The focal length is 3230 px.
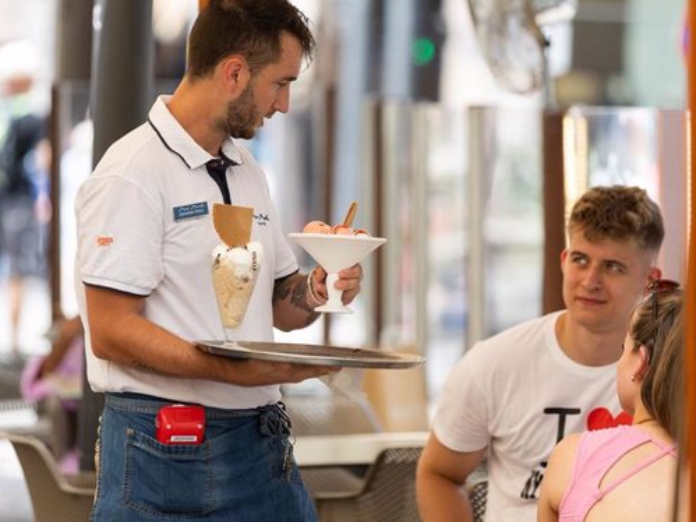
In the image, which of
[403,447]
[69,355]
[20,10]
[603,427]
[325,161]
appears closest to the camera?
[603,427]

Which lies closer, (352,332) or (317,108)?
(352,332)

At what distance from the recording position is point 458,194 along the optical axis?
52.5 feet

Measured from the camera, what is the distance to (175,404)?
5992mm

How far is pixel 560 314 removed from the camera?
24.4ft

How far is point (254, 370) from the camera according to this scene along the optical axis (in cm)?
573

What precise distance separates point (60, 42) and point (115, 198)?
948 cm

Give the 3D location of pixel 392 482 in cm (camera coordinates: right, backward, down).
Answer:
(12, -842, 58)

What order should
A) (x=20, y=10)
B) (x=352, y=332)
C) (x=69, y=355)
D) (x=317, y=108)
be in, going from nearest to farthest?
(x=69, y=355), (x=352, y=332), (x=317, y=108), (x=20, y=10)

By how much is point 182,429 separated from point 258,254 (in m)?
0.36

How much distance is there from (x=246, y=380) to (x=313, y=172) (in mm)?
30153

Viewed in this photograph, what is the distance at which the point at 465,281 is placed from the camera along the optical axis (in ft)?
44.6

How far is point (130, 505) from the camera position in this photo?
236 inches

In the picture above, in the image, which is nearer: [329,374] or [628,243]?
[329,374]

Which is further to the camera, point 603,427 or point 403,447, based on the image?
point 403,447

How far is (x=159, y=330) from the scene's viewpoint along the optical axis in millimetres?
5776

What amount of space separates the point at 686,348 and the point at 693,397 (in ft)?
0.27

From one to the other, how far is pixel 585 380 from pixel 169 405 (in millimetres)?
1517

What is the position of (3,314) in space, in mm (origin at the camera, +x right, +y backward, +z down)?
(-3288, -30812, 513)

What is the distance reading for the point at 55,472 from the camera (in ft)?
24.5

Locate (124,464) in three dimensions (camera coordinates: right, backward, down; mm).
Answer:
(-415, -6002, 377)

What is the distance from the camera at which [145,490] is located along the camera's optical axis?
6.00 m

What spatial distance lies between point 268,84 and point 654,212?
63.8 inches
